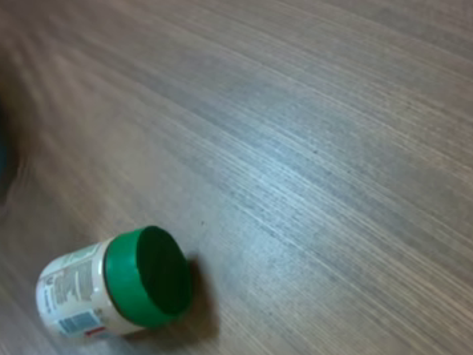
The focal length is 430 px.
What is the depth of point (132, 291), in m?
0.266
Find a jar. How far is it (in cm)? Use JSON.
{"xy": [113, 289], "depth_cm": 26.7}
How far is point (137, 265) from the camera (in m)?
0.267
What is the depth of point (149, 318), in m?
0.278
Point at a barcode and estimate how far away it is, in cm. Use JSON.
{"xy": [84, 322], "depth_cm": 27.7}
